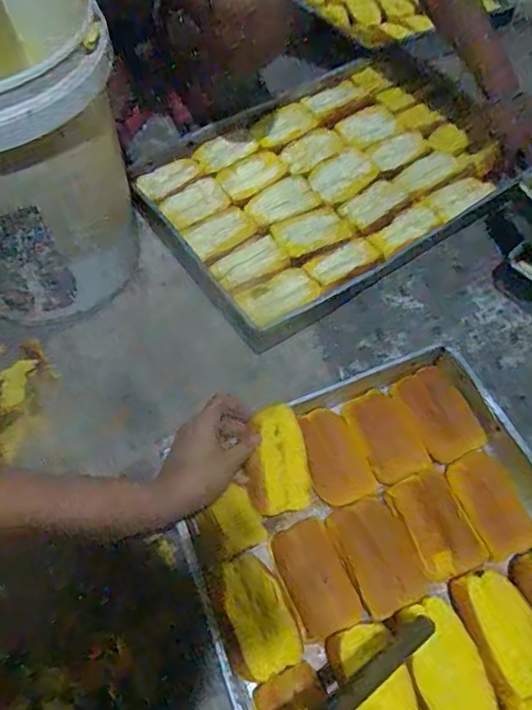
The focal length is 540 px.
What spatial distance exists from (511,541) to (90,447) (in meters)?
0.506

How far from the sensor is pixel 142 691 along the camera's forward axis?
541 mm

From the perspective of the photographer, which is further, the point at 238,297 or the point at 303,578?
the point at 238,297

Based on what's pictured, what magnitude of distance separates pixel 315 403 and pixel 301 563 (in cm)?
18.7

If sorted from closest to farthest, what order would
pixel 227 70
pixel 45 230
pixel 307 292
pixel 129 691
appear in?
pixel 129 691
pixel 45 230
pixel 307 292
pixel 227 70

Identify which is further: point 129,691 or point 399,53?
point 399,53

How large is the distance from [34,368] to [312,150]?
21.56 inches

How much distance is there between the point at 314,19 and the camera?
1.078 m

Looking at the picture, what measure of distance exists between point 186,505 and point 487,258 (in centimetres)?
57.0

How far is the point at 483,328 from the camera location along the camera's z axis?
2.534 feet

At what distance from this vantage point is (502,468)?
2.061 ft

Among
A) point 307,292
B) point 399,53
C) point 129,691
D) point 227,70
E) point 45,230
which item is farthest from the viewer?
point 399,53

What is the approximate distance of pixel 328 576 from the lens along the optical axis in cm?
59.7

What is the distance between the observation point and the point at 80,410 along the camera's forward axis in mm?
708

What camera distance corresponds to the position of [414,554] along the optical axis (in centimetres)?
59.6

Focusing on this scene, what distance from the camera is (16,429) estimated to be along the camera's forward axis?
68.7cm

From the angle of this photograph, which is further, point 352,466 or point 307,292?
point 307,292

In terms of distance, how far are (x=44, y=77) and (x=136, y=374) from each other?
0.370 metres

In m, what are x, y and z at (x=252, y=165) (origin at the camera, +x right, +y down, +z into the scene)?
(-0.022, -0.306, 0.874)

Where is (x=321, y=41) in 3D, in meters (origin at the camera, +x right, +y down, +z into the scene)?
(0.111, -0.629, 1.086)

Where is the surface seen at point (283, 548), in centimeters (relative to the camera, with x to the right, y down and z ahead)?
(2.0, 21.7, 60.7)

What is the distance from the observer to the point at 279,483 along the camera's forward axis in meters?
0.589

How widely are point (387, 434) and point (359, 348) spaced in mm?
139
